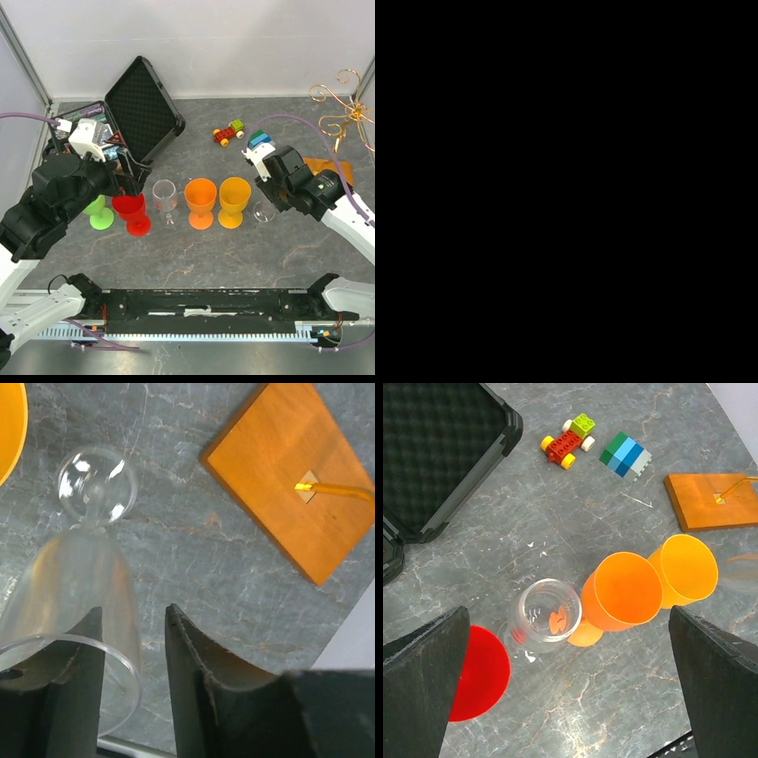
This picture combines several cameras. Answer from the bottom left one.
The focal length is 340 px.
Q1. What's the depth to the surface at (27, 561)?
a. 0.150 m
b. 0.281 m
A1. b

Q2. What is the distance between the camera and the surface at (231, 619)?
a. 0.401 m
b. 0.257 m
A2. a

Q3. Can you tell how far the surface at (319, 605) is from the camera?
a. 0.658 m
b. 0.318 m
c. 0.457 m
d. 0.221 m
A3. c

